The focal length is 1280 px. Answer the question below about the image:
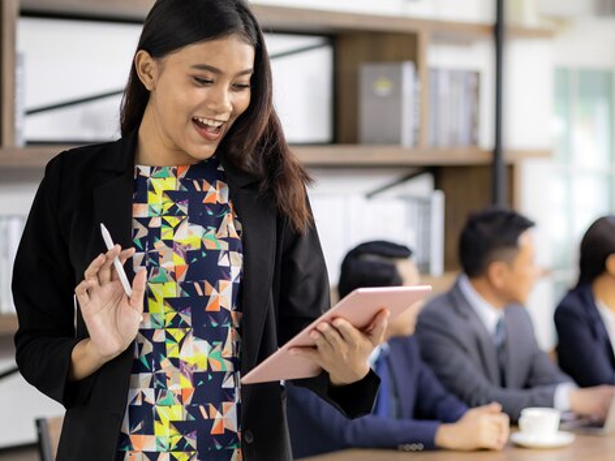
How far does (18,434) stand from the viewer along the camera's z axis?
3837 mm

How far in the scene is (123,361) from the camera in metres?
1.59

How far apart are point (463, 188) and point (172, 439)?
330 centimetres

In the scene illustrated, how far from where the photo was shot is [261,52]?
168 cm

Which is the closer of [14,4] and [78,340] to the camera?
[78,340]

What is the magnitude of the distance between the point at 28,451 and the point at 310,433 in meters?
1.22

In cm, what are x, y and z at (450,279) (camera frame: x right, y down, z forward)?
(50, 17, 454)

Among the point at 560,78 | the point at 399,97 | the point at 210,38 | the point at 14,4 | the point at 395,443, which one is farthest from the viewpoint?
the point at 560,78

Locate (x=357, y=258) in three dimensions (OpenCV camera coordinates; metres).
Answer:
(0.13, 0.07, 3.25)

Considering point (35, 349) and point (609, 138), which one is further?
point (609, 138)

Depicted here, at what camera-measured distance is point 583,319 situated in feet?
13.0

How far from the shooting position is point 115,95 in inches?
157

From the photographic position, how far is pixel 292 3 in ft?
14.1

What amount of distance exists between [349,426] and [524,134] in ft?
7.77

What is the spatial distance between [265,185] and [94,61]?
2.38m

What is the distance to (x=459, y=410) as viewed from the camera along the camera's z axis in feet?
11.0

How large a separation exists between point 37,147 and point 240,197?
6.59 feet

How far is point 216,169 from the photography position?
1.69 m

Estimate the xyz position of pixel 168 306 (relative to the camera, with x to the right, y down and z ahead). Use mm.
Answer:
(-176, 96, 1622)

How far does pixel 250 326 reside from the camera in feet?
5.32

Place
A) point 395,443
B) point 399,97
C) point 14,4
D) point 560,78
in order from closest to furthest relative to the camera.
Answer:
point 395,443 < point 14,4 < point 399,97 < point 560,78

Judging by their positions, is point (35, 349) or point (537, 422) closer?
point (35, 349)

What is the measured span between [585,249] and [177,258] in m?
2.61
